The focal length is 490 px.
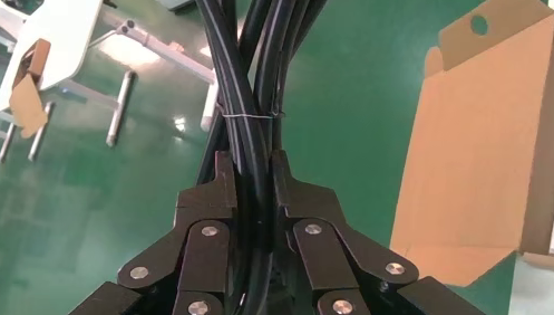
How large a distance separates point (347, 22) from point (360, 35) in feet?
0.30

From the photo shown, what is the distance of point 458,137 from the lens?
58.5cm

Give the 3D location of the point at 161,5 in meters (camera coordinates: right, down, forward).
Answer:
(-0.663, -0.867, 2.713)

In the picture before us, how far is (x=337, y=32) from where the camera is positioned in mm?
1792

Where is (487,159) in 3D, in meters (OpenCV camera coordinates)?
(0.217, 0.002, 0.533)

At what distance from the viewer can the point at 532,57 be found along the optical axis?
49.9 centimetres

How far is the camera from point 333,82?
5.658ft

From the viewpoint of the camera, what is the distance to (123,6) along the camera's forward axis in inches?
118.89

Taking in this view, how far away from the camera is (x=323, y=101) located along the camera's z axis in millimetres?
1727

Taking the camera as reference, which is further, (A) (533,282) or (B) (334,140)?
(B) (334,140)

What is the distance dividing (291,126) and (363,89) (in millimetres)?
294

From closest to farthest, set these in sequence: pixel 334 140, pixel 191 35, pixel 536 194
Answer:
pixel 536 194
pixel 334 140
pixel 191 35

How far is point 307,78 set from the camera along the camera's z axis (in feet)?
5.94

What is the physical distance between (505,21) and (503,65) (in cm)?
4.4

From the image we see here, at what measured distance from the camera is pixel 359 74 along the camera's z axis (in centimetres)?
167.0

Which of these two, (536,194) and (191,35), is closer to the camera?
(536,194)

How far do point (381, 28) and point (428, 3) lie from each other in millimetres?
159

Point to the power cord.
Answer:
(254,25)
